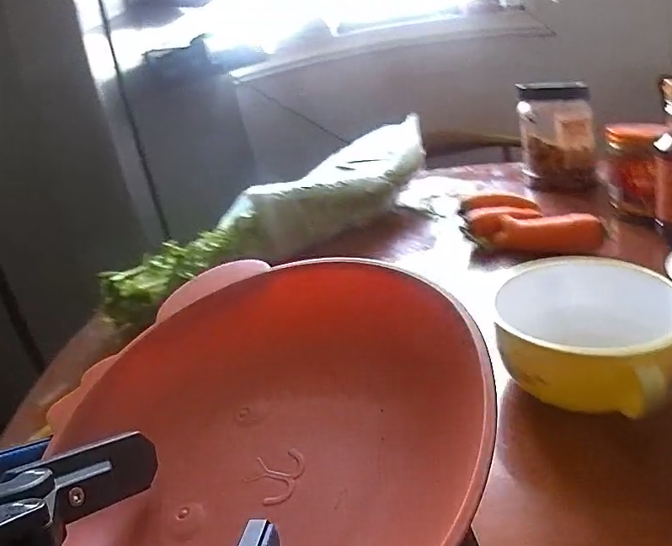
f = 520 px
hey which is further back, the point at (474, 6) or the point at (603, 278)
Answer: The point at (474, 6).
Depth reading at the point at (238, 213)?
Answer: 0.50 metres.
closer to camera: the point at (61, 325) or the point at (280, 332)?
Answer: The point at (280, 332).
